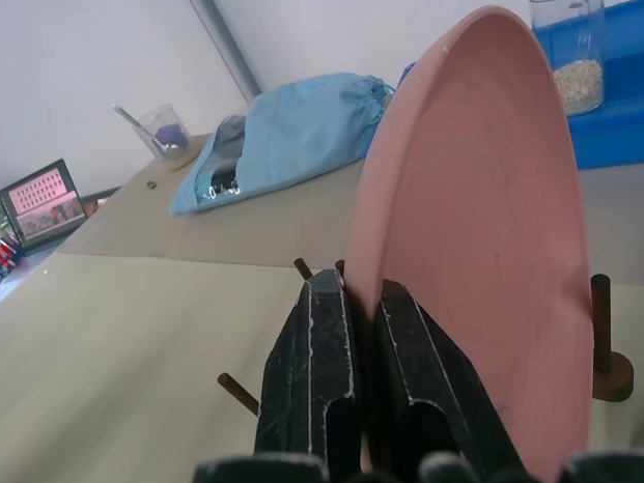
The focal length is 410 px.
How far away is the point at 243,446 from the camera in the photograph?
309 millimetres

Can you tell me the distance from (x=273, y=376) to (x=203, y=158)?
2.192ft

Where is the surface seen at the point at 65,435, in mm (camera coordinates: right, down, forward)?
(-252, 191, 394)

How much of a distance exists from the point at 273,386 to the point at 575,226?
190mm

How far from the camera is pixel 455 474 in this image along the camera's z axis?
50 millimetres

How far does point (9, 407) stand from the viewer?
0.466 m

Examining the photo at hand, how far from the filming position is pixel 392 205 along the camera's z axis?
7.8cm

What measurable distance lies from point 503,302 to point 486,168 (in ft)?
0.186

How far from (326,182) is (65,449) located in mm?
411

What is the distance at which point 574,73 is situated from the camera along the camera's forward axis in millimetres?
413

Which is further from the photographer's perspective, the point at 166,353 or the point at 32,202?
the point at 32,202

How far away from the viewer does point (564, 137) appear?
18.3cm

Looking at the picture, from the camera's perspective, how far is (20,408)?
0.456m

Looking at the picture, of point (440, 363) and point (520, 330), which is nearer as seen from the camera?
point (440, 363)

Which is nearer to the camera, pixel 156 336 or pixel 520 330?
pixel 520 330

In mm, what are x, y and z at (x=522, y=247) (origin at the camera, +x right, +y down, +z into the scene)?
(89, 3, 183)

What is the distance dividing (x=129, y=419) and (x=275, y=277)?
19.4cm

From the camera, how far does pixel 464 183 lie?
0.485 ft

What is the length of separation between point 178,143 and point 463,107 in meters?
0.792

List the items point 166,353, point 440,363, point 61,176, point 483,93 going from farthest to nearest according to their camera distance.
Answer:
1. point 61,176
2. point 166,353
3. point 483,93
4. point 440,363

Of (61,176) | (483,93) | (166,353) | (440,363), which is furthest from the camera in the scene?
(61,176)

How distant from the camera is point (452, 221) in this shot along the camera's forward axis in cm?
14.3

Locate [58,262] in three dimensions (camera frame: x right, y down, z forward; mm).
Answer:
(-490, 40, 746)
